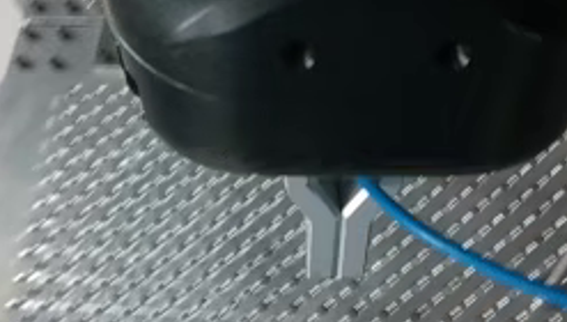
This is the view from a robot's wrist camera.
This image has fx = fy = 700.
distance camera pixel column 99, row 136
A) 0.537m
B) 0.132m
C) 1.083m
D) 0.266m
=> A
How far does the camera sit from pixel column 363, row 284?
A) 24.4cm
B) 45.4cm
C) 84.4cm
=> B
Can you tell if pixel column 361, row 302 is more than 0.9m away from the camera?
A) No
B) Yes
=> A
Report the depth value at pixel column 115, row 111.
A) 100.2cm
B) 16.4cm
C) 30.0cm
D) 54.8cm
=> D
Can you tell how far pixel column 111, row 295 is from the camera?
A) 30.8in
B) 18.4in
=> B
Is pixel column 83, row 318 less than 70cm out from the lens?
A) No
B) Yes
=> B
